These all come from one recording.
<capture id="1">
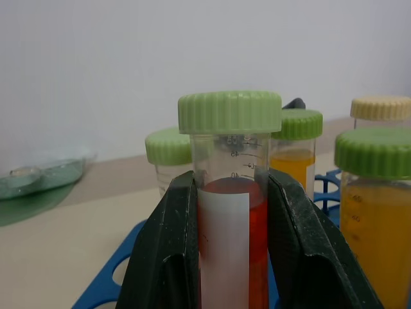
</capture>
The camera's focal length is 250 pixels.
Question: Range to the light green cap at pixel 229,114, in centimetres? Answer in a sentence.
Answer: From where the picture was taken, the light green cap at pixel 229,114 is about 7.0 cm away.

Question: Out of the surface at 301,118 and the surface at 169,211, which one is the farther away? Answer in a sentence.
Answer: Of the surface at 301,118 and the surface at 169,211, the camera is farther from the surface at 301,118.

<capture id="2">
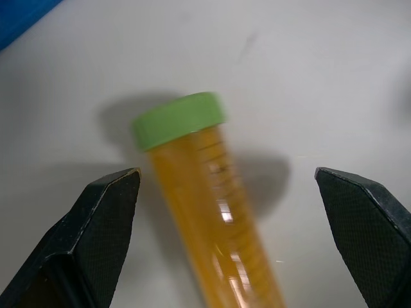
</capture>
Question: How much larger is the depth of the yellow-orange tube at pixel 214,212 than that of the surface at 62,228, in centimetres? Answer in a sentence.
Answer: From the viewpoint, the yellow-orange tube at pixel 214,212 is farther than the surface at 62,228 by approximately 3.4 cm.

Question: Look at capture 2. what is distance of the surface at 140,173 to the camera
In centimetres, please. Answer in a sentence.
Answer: The surface at 140,173 appears at a camera distance of 10.6 cm.

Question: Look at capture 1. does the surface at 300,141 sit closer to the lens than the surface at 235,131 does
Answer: No

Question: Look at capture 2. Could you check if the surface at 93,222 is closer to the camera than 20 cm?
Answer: Yes

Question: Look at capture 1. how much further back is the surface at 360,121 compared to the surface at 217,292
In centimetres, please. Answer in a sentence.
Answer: The front-to-back separation from the surface at 217,292 back to the surface at 360,121 is 9.2 cm.

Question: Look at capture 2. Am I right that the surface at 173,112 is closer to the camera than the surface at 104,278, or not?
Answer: No

